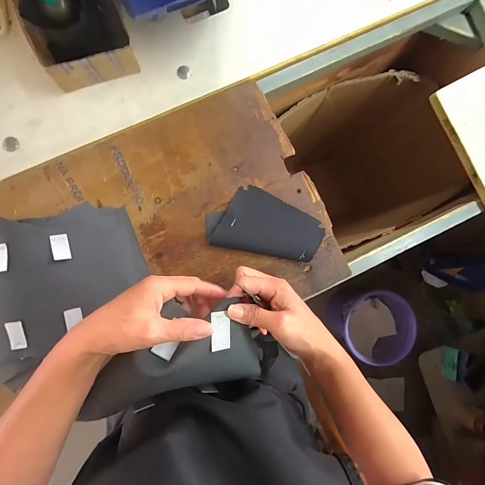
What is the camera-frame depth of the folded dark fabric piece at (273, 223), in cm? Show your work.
Edge pixels: (225, 209), (314, 256)
Real size parallel to the image plane ~ 17.2 cm
Size in the image = sqrt((314 - 225)**2 + (256 - 209)**2) = 101 px
Focal length ~ 260 px
Distance = focal length * real size / size in the image = 260 * 17.2 / 101 = 44.3 cm
